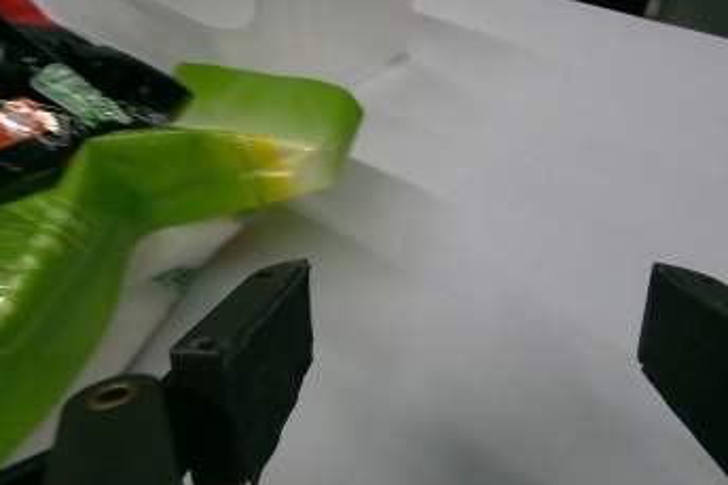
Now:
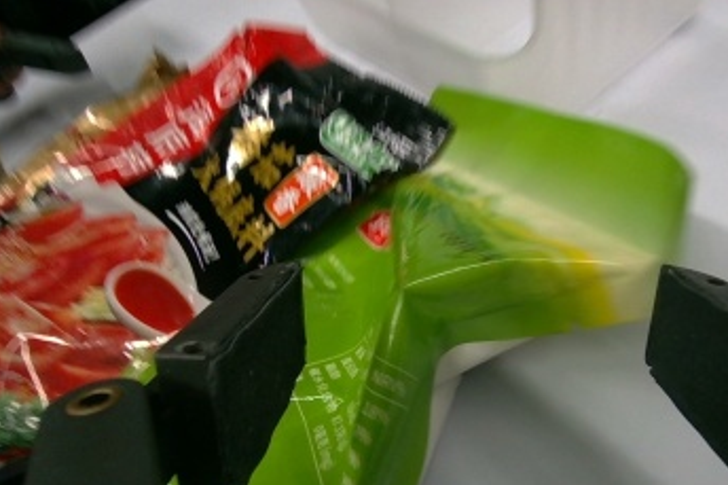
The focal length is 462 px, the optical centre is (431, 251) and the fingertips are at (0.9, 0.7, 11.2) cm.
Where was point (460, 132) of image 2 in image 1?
[198, 99]
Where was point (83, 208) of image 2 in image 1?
out of view
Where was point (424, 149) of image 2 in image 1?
[158, 109]
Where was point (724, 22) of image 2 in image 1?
[425, 61]
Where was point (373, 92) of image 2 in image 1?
[106, 57]
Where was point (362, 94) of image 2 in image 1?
[94, 56]
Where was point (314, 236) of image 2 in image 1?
[14, 178]
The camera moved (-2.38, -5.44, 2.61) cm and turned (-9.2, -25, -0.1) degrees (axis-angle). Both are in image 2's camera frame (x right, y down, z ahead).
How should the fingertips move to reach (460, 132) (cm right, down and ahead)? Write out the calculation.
In image 1: (198, 99)
Lens distortion: small
Without the rotation = (198, 99) rotated by (9.2, 25, 0.1) degrees = (410, 33)
Parallax in y = 33 - 132 = -99 px
Pixels from centre = 33 - 251 = -218 px
Depth = (focal length · move down - pixels from centre · move ahead) / parallax = (462 · (-5.44) - (-218) · 2.61) / (-99) = (-2513.28 - (-568.98)) / (-99) = -1944.3 / (-99) = 19.6 cm
Right of the camera = (x - centre x) · depth / focal length = (460 - 431) · 19.6 / 462 = 1.2 cm
Down from the camera = (y - centre y) · depth / focal length = (132 - 251) · 19.6 / 462 = -5.0 cm
Offset = (right, down, depth) - fingertips = (1.2, -5.0, 19.6) - (0.9, 0.7, 11.2) = (0.3, -5.7, 8.4) cm
Would closing now pinch that exact spot? no
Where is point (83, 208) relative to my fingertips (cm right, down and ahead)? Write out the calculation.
In image 1: out of view, so can't triangulate
Depth ≈ 21.8 cm
Right of the camera ≈ -16.6 cm
Down from the camera ≈ -2.1 cm
Offset = (right, down, depth) - fingertips = (-16.6, -2.1, 21.8) - (0.9, 0.7, 11.2) = (-17.5, -2.8, 10.6) cm
Would closing now pinch that exact spot? no
